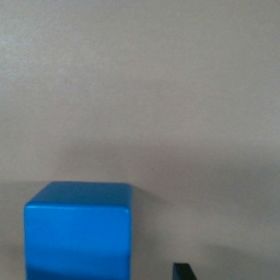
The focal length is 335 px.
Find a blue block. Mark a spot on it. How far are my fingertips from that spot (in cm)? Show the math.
Where the fingertips would meet: pixel (83, 272), depth ≈ 16.4 cm
Blue block: pixel (79, 241), depth ≈ 14.8 cm
Forward = object depth - fingertip depth = 14.8 - 16.4 = -1.6 cm
Right of the fingertips ≈ -0.1 cm
Down from the fingertips ≈ -2.0 cm
Total distance = √(forward² + right² + down²) = √((-1.6)² + (-0.1)² + (-2.0)²) = 2.6 cm
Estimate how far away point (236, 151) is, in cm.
18.9
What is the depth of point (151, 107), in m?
0.190
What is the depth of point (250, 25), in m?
0.180
